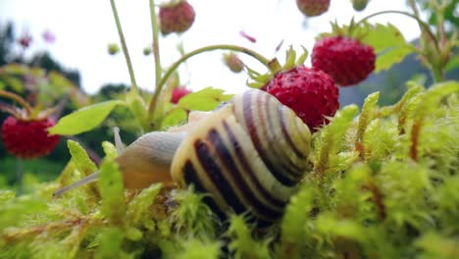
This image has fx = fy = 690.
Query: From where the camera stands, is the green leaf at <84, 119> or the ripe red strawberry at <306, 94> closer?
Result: ripe red strawberry
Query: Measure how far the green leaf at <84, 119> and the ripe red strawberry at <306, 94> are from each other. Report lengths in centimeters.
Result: 4.6
